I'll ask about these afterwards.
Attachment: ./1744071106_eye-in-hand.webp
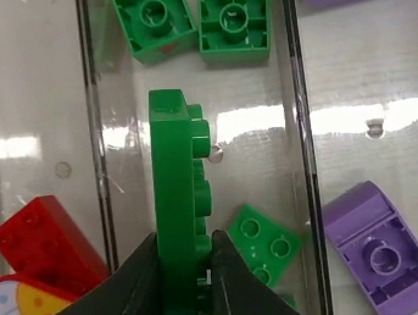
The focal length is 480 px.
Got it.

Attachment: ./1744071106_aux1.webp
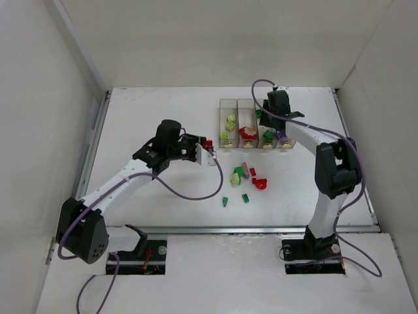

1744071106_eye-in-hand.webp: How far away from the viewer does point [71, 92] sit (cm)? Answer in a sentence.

I'd say 25.1 centimeters.

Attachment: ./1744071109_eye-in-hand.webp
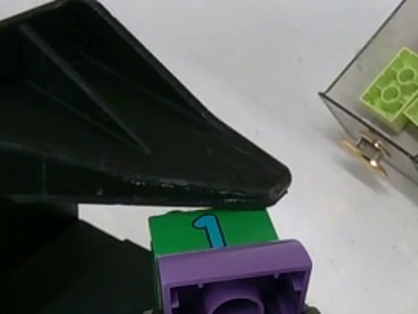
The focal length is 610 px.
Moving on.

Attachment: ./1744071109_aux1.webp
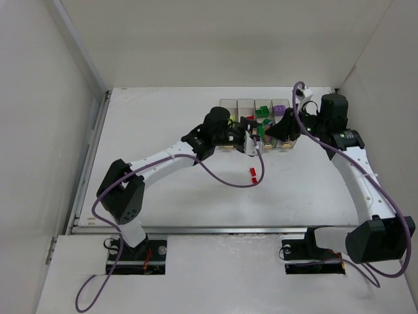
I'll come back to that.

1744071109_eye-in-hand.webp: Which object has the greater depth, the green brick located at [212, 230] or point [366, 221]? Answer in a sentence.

Point [366, 221] is the more distant one.

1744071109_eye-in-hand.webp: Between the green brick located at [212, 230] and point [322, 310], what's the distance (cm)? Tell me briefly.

About 27.4 centimeters.

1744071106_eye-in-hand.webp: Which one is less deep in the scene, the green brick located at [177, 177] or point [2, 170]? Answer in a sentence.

The closer one is the green brick located at [177, 177].

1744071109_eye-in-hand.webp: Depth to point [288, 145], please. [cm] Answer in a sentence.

It's 46.6 centimeters away.

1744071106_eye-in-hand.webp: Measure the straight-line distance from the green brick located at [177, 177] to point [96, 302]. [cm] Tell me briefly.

~3.6 centimeters

